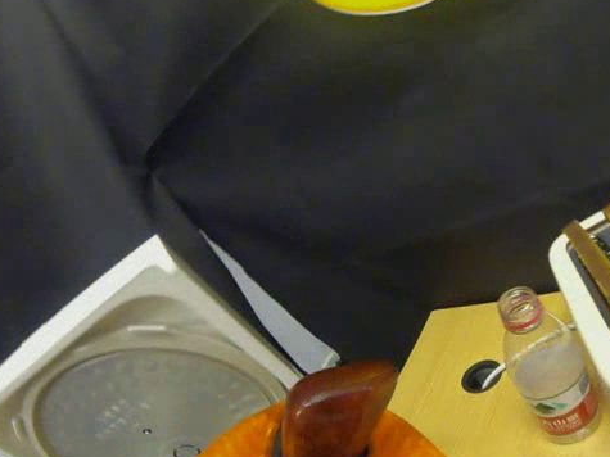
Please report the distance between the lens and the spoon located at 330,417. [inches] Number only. 3.5
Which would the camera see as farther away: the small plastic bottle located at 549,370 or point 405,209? point 405,209
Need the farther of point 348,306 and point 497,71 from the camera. point 348,306
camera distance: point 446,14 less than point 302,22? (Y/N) Y.
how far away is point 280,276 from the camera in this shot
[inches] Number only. 27.3
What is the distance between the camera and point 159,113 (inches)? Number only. 23.1
